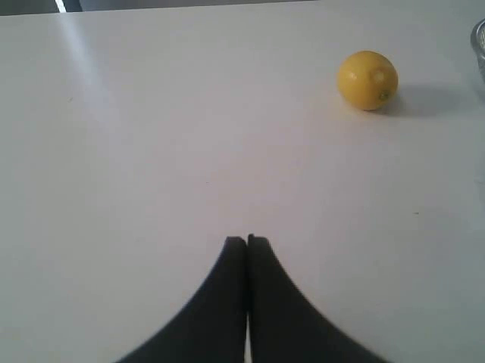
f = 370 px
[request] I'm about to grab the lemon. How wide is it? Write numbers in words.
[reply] six centimetres
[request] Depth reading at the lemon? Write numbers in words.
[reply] thirty-seven centimetres
